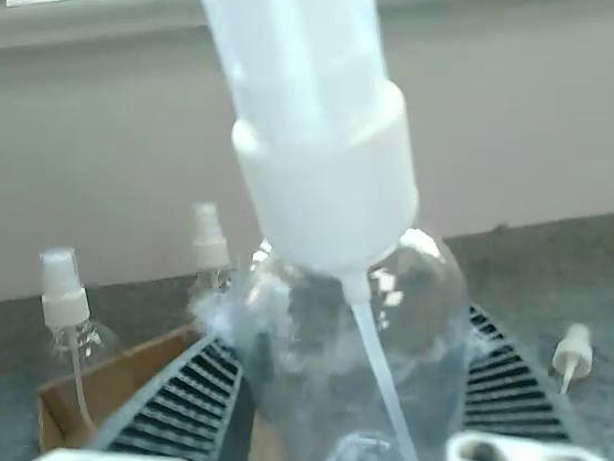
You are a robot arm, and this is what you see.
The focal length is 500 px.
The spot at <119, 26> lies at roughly 363 mm from the camera.
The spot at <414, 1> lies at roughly 375 mm from the camera.
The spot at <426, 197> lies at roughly 476 mm from the camera.
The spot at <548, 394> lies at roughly 87 mm from the camera.
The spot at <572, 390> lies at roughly 325 mm from the camera.
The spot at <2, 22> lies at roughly 360 mm from the camera.
